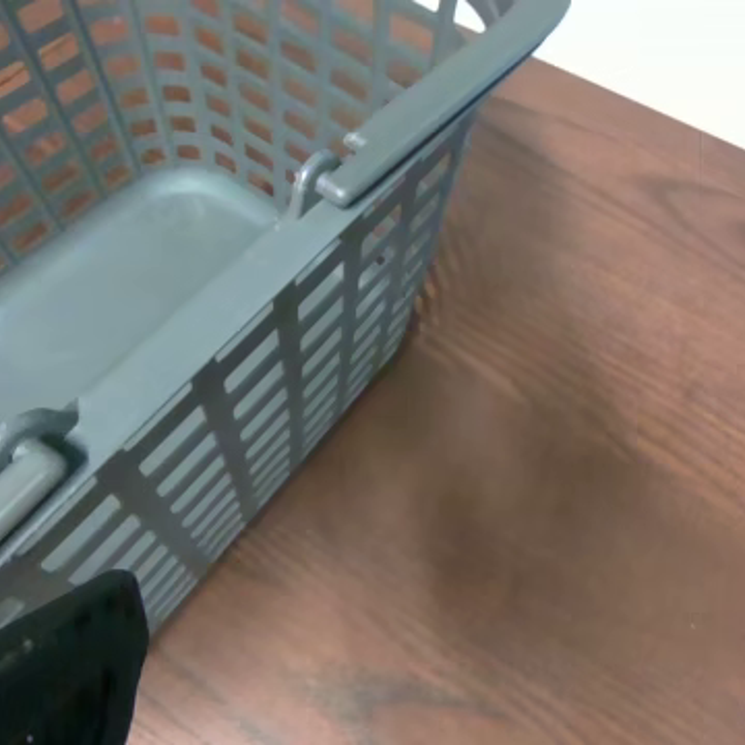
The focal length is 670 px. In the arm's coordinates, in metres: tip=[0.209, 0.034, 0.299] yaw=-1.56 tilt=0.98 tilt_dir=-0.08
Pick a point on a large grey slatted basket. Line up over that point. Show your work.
Large grey slatted basket: pixel (164, 344)
Spot straight below the gripper: (368, 714)
Error right in the picture ≈ -0.062 m
Error up in the picture ≈ 0.069 m
Picture right, in the arm's axes = (cos(yaw), sin(yaw)) = (cos(-1.56), sin(-1.56)) = (0.011, -1.000)
Picture up, in the arm's axes = (-sin(yaw), cos(yaw)) = (1.000, 0.011)
Move = error right × picture right + error up × picture up = -0.062 × (0.011, -1.000) + 0.069 × (1.000, 0.011) = (0.068, 0.063) m
New position = tip + move = (0.209, 0.034) + (0.068, 0.063) = (0.277, 0.097) m
Length of the move = √(0.068² + 0.063²) = 0.093 m
Lined up to begin with (within 0.02 m)? 0.093 ≥ 0.02, so no
